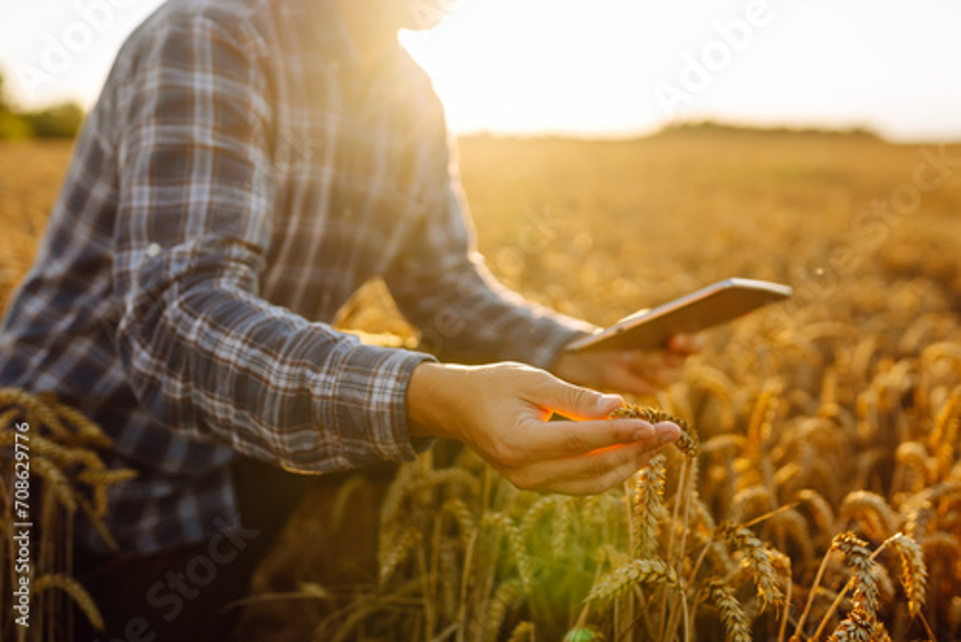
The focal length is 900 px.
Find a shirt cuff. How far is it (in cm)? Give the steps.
Location: (368, 406)
Edges: (360, 466), (375, 346)
Span in pixels = √((375 - 360)² + (466 - 346)²) = 121 px
Real span ≈ 8.4 cm
Distance from the camera = focal length × real span / span in pixels = 900 × 8.4 / 121 = 62.5 cm
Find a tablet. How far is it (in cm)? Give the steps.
Location: (685, 316)
Edges: (566, 348), (788, 287)
Span in pixels = √((788 - 566)² + (348 - 287)²) = 230 px
Real span ≈ 21.4 cm
Distance from the camera = focal length × real span / span in pixels = 900 × 21.4 / 230 = 83.7 cm
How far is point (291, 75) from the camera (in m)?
0.86
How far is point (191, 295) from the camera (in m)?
0.69
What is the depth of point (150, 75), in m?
0.76
